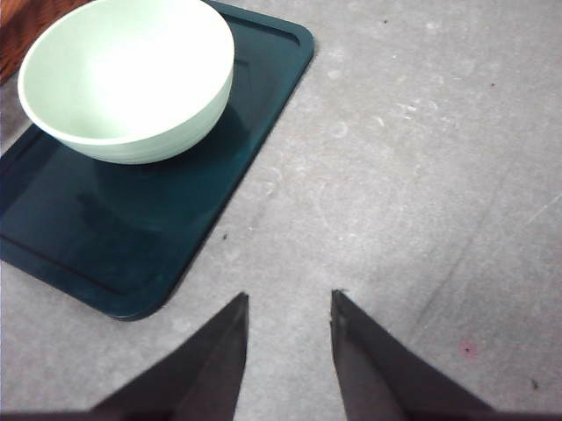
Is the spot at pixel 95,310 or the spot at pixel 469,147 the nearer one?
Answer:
the spot at pixel 95,310
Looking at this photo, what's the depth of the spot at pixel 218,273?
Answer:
~24.7 cm
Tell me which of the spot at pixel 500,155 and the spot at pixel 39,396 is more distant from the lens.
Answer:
the spot at pixel 500,155
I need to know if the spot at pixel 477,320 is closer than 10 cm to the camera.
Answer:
no
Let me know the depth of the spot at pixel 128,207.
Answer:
~26.6 cm
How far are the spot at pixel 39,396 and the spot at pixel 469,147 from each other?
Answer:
~31.1 cm
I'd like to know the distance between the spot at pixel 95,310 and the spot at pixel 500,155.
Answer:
~28.6 cm
